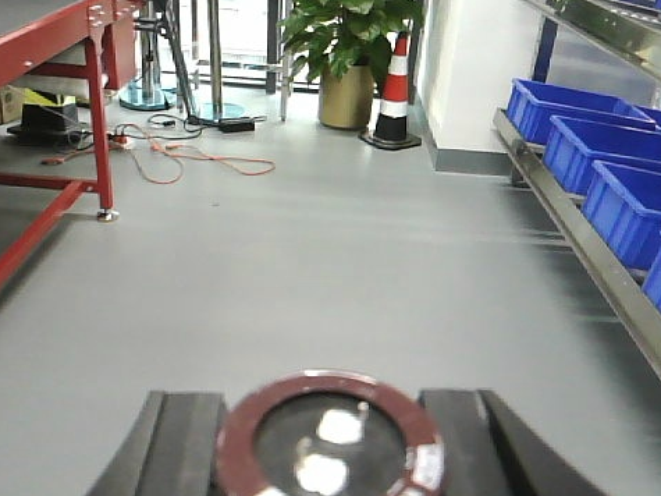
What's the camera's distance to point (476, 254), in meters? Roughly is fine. About 2.4 m
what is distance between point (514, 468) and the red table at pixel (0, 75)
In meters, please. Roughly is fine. About 1.8 m
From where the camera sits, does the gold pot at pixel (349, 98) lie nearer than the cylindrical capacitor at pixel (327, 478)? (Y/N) N
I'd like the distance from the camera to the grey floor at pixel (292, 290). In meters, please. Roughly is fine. About 2.1 m
